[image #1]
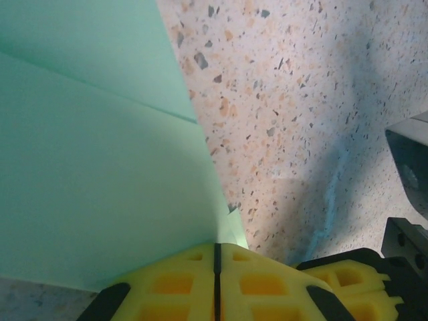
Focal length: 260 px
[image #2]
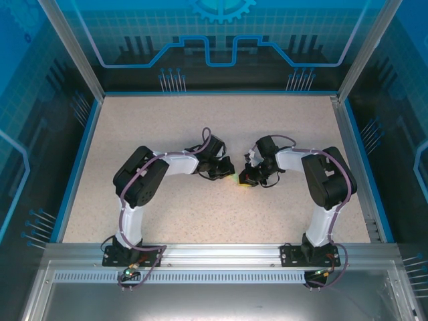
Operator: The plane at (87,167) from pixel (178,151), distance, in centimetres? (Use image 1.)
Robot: Somewhere around 2.3 centimeters.
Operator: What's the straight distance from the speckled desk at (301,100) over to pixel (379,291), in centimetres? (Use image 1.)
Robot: Around 8.3 centimeters, point to point.
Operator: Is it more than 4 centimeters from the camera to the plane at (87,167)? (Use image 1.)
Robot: yes
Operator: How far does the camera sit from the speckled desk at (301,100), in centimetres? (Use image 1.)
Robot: 10.4 centimeters from the camera.
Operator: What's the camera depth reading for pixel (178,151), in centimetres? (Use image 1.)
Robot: About 7.1 centimeters.
